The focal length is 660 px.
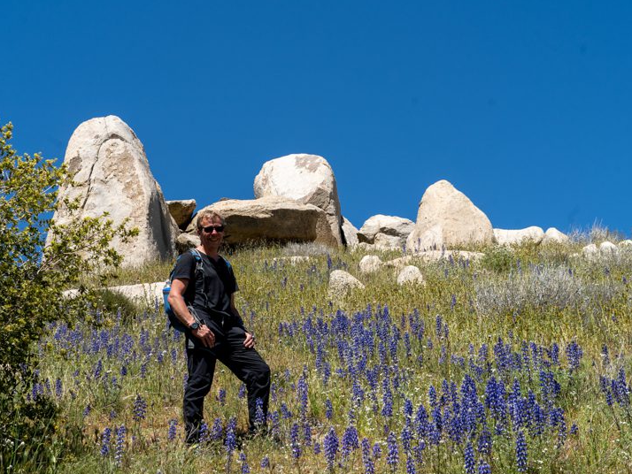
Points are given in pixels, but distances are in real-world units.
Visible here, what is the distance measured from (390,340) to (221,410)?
7.90ft

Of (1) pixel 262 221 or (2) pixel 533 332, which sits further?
(1) pixel 262 221

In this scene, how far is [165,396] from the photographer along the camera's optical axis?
6.91 m

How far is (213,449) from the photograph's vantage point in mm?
5345

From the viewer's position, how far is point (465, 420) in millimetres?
4734

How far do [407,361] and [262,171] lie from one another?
1899cm

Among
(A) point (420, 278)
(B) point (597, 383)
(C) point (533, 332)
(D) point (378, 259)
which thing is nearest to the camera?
(B) point (597, 383)

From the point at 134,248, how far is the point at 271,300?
22.6ft

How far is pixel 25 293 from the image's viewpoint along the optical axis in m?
5.17

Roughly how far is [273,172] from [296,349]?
1722 cm

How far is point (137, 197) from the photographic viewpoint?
18.1 metres

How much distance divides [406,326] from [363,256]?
921 cm

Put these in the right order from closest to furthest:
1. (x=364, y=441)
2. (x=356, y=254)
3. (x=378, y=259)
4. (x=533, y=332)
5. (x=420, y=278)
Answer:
(x=364, y=441)
(x=533, y=332)
(x=420, y=278)
(x=378, y=259)
(x=356, y=254)

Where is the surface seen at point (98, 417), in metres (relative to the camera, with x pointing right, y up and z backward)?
(-2.13, -1.78, -6.35)

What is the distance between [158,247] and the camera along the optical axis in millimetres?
17905

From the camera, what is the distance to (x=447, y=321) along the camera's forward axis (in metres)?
9.28

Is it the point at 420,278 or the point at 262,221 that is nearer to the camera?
the point at 420,278

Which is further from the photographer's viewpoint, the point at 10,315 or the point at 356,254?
the point at 356,254

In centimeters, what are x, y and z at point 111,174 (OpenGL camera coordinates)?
(-577, 176, -1845)

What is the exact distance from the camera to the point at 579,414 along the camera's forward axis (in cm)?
552

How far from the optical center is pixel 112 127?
19568 millimetres

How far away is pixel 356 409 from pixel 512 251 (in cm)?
988

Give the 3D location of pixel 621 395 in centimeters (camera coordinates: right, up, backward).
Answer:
(248, -129, -537)
